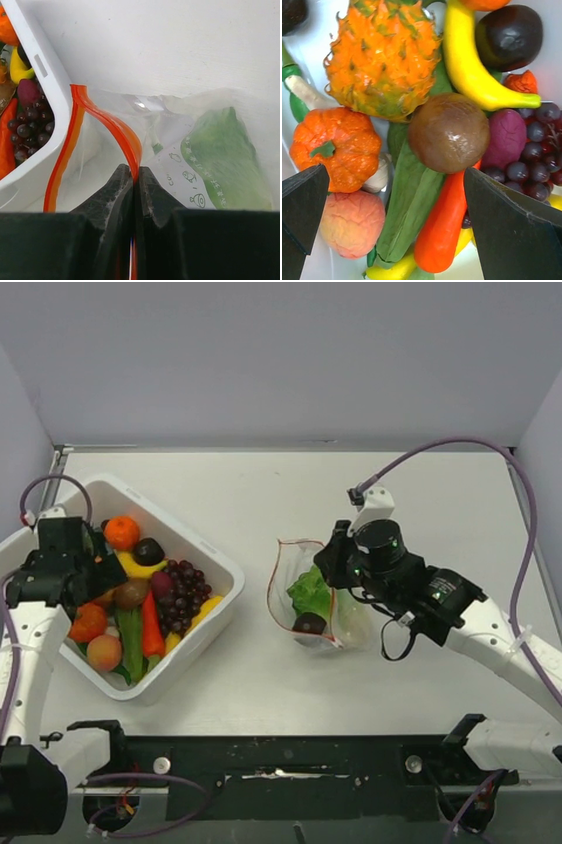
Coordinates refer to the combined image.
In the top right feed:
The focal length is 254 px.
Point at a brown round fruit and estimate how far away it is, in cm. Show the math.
Location: (448, 131)
Opposite edges: (424, 103), (475, 164)
Apparent size = √((475 - 424)² + (164 - 103)²) = 80 px
Physical size ≈ 7.0 cm
Distance from the camera = focal length · physical size / apparent size = 254 · 7.0 / 80 = 22.2 cm
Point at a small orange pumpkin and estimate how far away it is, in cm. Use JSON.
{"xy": [335, 146], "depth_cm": 21.1}
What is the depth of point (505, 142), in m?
0.237
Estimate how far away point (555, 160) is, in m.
0.243
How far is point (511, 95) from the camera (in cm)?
23.9
